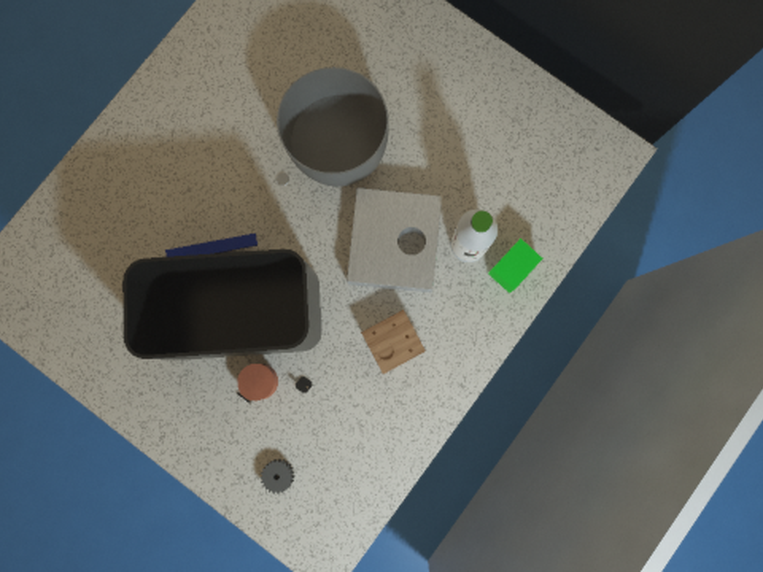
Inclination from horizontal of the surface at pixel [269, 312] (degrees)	0 degrees
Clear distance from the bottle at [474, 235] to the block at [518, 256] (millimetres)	27 mm
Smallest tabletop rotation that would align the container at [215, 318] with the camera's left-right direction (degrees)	4 degrees
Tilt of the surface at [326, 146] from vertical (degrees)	90 degrees
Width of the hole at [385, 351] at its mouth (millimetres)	27 mm
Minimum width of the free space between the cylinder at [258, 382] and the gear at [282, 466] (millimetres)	100 mm
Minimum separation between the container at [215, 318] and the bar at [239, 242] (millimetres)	22 mm
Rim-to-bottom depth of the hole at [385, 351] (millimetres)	4 mm
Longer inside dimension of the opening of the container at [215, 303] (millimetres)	258 mm
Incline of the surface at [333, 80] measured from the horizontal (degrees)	88 degrees
